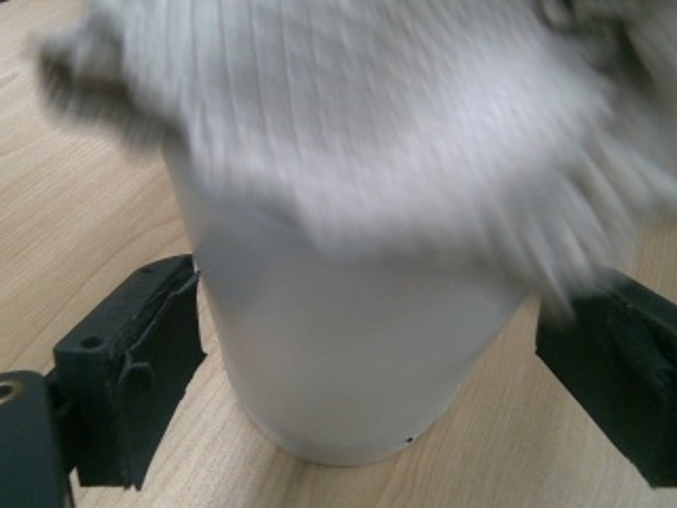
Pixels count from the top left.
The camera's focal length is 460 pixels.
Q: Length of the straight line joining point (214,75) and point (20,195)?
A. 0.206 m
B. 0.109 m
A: A
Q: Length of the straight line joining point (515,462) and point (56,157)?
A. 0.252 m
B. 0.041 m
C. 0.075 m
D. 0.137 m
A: A
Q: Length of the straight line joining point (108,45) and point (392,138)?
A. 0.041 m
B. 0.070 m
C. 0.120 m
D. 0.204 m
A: A
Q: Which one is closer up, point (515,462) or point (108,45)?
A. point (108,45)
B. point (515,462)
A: A
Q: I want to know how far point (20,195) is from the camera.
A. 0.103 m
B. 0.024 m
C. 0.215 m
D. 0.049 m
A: C
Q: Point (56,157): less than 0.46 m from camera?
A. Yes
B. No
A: A
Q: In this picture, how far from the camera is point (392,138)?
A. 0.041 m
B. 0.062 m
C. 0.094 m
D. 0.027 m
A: B
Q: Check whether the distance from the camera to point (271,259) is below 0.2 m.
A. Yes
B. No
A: A
